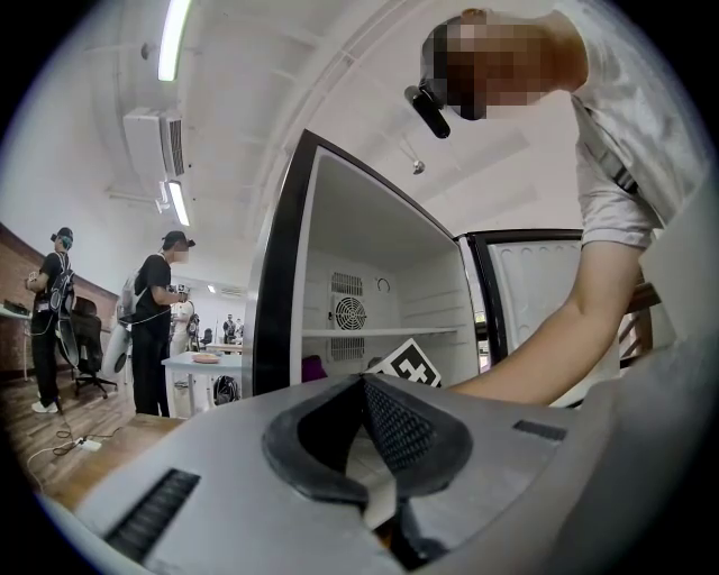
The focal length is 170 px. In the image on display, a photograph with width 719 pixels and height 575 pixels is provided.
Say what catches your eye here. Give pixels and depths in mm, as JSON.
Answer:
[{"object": "table", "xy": [208, 363], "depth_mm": 1143}, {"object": "purple cloth", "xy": [312, 367], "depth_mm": 272}]

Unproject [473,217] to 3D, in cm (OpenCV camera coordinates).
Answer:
(259.6, -159.1, 329.1)

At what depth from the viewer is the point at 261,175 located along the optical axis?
238.7 cm

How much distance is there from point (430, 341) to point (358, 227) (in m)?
0.322

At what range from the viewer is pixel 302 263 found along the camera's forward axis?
119 millimetres

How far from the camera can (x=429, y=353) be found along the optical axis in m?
0.393

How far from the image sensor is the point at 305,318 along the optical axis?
0.322 metres

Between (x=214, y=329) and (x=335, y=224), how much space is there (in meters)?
5.045

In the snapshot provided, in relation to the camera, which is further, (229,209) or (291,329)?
(229,209)

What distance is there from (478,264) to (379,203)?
0.897ft

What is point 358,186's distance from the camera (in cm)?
21.8

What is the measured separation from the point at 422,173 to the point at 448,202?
3.059 ft

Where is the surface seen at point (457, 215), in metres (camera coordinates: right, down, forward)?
(2.192, -1.609, 3.322)

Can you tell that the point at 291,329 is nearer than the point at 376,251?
Yes

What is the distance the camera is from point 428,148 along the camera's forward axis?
210.6 cm

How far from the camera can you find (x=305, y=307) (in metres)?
0.327

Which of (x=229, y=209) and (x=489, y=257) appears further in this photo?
(x=229, y=209)

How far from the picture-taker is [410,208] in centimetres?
26.5
